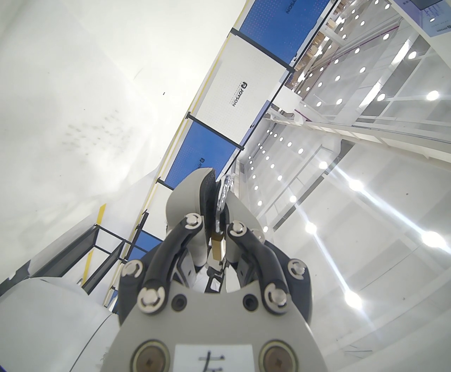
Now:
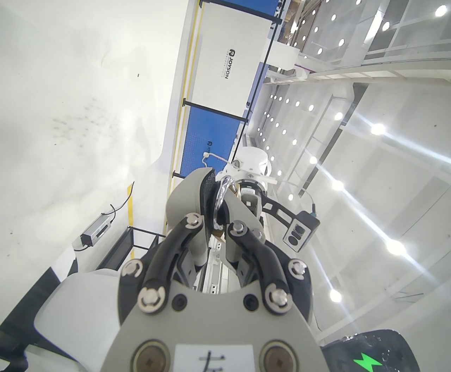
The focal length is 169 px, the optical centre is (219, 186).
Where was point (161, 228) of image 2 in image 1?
[129, 232]
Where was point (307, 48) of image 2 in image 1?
[308, 99]
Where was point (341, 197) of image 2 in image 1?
[312, 241]
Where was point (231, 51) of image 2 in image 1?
[243, 83]
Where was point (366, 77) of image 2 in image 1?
[354, 137]
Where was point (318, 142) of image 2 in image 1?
[300, 183]
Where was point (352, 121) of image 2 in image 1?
[334, 172]
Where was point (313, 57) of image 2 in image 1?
[312, 107]
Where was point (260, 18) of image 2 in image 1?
[276, 62]
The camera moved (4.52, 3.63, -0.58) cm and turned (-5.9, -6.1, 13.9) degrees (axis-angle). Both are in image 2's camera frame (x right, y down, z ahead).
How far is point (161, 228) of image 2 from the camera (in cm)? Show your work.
In image 1: (129, 232)
Lens distortion: small
With the camera's turn undone = (129, 232) rotated by (5.9, 6.1, -13.9) degrees = (163, 229)
Shift in x = 163 - 161 = 2 px, too small to triangulate
Depth by eye ~ 451.0 cm
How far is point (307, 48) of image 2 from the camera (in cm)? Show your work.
In image 1: (308, 99)
Lens distortion: too large to triangulate
Depth by eye ~ 941.4 cm
